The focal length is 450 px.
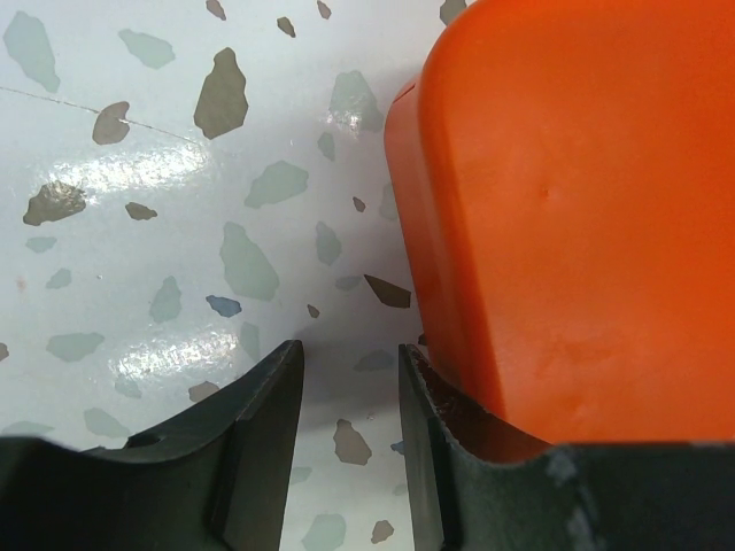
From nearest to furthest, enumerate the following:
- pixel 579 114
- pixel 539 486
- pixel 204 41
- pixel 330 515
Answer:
pixel 539 486, pixel 579 114, pixel 204 41, pixel 330 515

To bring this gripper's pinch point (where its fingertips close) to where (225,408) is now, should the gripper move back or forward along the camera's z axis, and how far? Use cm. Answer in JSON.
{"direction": "back", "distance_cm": 5.9}

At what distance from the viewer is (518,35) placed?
77 millimetres

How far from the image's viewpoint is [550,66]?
78 mm

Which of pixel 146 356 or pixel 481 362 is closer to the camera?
pixel 481 362

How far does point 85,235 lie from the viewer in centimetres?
13.4

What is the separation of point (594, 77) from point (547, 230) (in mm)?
27

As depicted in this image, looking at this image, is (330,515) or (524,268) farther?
(330,515)

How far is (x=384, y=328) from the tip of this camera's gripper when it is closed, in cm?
1.5

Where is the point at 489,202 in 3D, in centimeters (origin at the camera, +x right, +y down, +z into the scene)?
(2.1, -1.4, 8.3)

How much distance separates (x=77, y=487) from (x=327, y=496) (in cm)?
14.3

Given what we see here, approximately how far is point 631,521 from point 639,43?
0.254ft

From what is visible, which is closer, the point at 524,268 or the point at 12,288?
the point at 524,268

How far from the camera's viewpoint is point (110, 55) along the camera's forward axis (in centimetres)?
12.3

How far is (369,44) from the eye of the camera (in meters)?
0.132

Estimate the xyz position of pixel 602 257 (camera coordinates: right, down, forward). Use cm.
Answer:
(4.3, -0.4, 8.5)

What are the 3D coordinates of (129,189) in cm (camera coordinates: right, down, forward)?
(-7.3, -2.7, 13.3)

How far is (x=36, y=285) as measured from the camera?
136mm

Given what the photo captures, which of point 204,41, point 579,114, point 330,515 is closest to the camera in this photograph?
point 579,114

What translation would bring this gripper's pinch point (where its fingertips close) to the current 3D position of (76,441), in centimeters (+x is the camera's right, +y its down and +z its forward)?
(-9.3, 3.0, 0.1)

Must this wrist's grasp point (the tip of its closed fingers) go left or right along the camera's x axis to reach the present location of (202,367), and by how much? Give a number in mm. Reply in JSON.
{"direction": "left", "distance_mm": 49}

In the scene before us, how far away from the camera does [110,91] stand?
12.6 centimetres

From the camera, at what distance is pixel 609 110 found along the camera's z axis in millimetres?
78

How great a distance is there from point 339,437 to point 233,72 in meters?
0.125

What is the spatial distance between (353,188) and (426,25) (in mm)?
53

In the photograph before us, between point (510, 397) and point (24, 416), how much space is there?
153 mm

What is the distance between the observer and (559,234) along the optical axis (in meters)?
0.083
